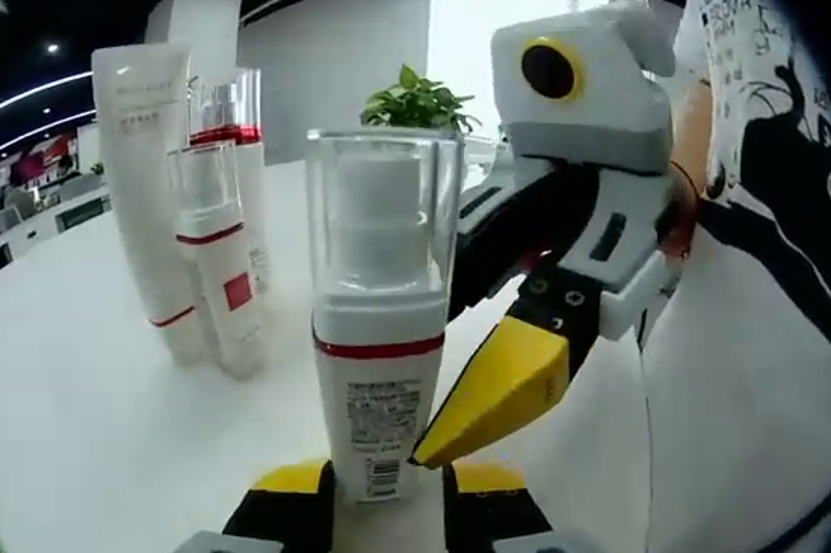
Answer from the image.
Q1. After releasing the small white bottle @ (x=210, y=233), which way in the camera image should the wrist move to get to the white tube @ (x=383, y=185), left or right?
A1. Right.

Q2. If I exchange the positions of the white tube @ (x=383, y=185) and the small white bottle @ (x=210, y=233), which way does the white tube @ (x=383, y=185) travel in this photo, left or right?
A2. Left.

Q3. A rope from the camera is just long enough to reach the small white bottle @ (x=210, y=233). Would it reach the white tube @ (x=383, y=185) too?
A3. Yes.

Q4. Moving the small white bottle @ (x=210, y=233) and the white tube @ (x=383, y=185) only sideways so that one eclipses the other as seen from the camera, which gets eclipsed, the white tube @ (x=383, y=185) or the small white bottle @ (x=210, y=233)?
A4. The small white bottle.

